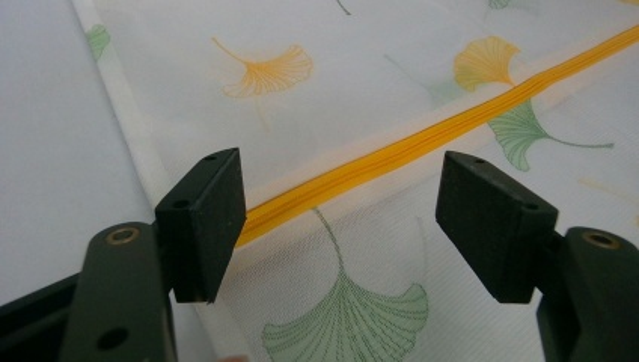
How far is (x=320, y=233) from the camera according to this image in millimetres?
129

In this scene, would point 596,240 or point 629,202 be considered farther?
point 629,202

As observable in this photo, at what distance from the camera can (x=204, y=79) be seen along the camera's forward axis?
0.17 metres

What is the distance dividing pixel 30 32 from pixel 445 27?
0.24m

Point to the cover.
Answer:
(302,98)

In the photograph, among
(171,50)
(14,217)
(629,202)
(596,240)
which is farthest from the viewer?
(171,50)

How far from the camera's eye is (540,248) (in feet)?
0.24

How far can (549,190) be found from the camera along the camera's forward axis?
0.485ft

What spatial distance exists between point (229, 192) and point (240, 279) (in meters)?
0.04

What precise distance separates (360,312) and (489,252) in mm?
52

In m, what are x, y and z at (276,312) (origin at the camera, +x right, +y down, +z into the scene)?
(-0.015, 0.046, 0.113)

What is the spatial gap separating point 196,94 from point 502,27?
0.632 ft

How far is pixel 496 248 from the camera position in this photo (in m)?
0.08

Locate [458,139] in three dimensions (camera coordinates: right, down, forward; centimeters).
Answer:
(6.8, -2.0, 15.9)

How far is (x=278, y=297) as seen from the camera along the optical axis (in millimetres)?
116

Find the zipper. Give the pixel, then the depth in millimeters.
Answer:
(422, 144), 156 millimeters

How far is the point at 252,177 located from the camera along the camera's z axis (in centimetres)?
14.0

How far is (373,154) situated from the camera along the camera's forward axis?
0.495ft

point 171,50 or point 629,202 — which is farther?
point 171,50
